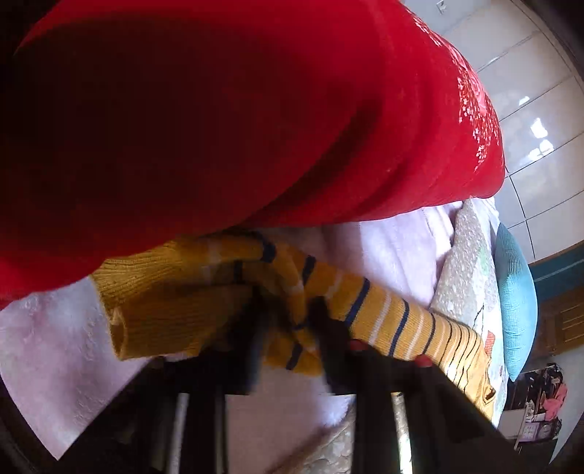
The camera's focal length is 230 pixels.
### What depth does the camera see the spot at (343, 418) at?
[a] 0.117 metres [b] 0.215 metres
a

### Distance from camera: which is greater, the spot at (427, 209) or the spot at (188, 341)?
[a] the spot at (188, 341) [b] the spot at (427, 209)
b

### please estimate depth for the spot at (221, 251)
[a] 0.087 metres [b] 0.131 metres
a

